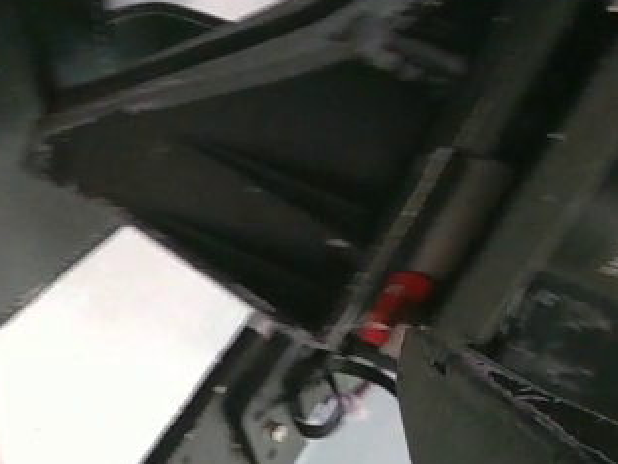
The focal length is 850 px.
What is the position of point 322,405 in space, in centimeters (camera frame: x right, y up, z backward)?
(0.5, -8.7, -43.2)

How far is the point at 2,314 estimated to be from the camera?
22.2 centimetres

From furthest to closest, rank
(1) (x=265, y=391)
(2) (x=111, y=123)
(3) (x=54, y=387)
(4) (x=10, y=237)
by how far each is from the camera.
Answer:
(1) (x=265, y=391)
(3) (x=54, y=387)
(4) (x=10, y=237)
(2) (x=111, y=123)

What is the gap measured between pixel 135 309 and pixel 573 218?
157 millimetres

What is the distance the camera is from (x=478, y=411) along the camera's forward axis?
0.382ft

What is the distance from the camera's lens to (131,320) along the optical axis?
28.0cm

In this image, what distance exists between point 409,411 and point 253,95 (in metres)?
0.070

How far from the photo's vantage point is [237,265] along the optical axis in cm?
18.5

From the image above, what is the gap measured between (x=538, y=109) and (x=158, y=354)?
0.184m

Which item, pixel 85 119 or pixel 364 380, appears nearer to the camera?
pixel 85 119

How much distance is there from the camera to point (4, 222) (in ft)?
0.691

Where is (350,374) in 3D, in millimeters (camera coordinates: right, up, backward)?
(19, -72, -438)

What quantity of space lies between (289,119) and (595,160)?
5.7 centimetres

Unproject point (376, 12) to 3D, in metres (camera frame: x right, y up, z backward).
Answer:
(0.012, 0.041, -0.162)

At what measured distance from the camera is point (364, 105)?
17.2 centimetres

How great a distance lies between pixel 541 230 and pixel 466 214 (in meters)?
0.013

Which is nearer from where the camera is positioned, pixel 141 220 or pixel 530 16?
pixel 530 16

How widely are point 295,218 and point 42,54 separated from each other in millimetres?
75

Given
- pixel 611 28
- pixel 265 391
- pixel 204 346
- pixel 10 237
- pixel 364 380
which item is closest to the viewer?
pixel 611 28

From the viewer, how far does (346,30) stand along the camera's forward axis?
0.164m

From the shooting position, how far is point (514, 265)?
0.167 m

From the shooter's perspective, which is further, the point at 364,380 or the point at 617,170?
the point at 364,380

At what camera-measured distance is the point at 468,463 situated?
12.0 cm
